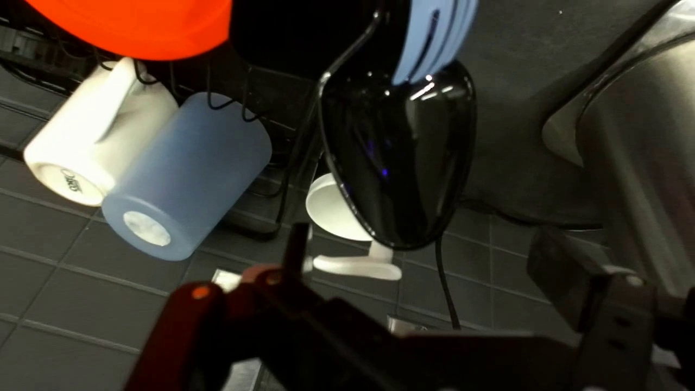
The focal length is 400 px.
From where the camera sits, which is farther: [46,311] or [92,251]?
[92,251]

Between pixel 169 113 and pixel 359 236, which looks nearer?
pixel 169 113

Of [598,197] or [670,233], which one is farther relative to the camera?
[598,197]

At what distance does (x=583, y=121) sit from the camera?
318 millimetres

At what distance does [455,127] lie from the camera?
13.1 cm

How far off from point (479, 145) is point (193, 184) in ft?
0.893

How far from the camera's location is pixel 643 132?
26.5 cm

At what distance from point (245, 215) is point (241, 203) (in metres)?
0.013

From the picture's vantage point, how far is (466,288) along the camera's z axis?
40.9 cm

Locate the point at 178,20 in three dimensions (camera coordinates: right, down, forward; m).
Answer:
(-0.105, -0.108, 0.246)

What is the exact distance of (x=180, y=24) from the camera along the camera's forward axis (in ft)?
0.810

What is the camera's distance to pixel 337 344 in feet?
0.270

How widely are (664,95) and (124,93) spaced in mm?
370

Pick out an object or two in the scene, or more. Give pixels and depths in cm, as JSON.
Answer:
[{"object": "orange dish", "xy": [147, 27], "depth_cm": 24.6}, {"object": "white mug", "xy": [82, 152], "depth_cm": 28.1}, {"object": "black glossy spoon", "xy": [402, 163], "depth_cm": 12.9}, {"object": "blue fork", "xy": [434, 38], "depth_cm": 11.6}, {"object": "blue cup", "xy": [190, 174], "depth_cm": 29.2}]

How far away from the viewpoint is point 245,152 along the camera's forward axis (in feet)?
1.085

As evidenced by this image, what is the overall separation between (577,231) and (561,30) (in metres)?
0.258

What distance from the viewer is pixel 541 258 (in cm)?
15.2

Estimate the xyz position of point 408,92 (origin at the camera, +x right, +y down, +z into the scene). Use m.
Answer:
(0.019, -0.034, 0.129)
